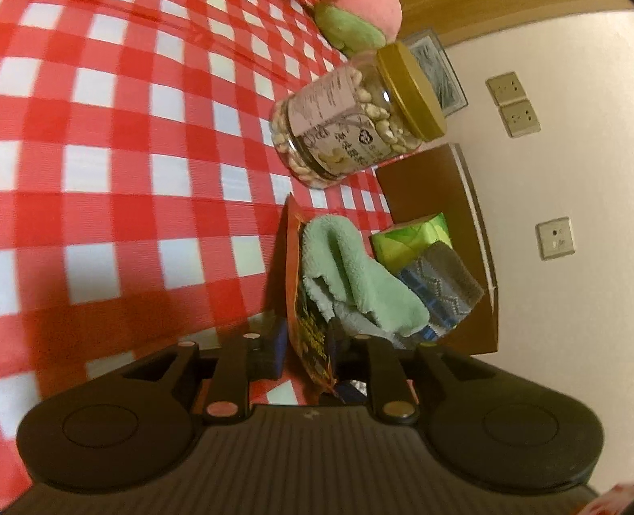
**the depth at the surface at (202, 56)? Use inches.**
7.6 inches

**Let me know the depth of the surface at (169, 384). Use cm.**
6.6 centimetres

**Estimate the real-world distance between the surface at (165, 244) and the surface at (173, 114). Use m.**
0.090 metres

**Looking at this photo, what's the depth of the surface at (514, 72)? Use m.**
0.526 metres

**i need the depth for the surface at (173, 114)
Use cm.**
16.7 centimetres

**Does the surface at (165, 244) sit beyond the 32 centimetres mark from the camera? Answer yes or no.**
No

